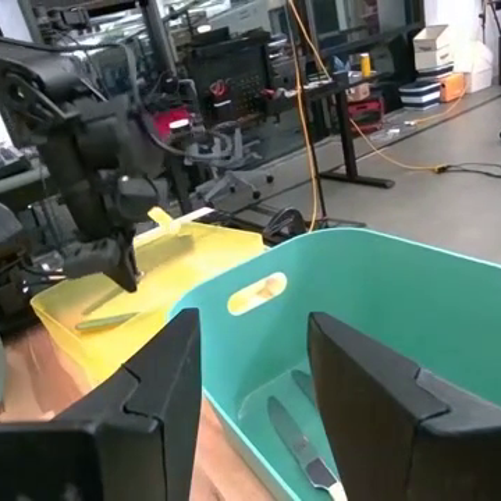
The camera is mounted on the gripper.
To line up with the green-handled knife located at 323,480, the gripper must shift right.
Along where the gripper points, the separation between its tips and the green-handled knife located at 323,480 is 136 millimeters.
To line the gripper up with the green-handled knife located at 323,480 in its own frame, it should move 58 millimeters to the right and 200 millimeters down.
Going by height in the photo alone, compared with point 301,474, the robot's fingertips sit higher.
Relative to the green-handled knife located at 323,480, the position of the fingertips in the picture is higher.
